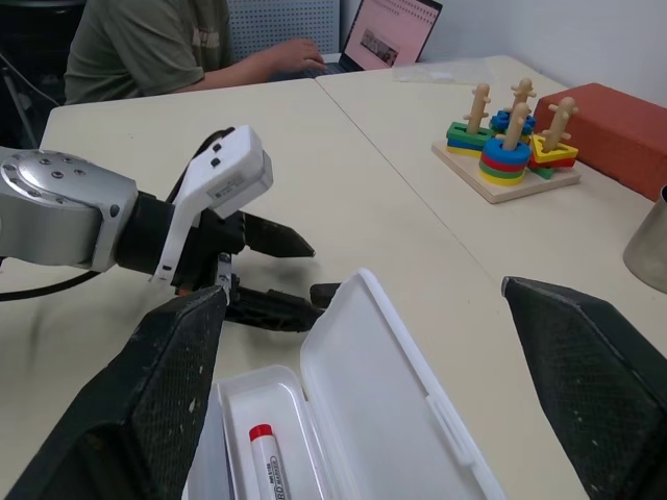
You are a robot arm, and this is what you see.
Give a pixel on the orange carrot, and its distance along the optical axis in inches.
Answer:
Not in this picture
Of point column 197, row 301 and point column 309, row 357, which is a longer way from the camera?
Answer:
Point column 309, row 357
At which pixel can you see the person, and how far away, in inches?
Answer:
column 155, row 47, 32 inches
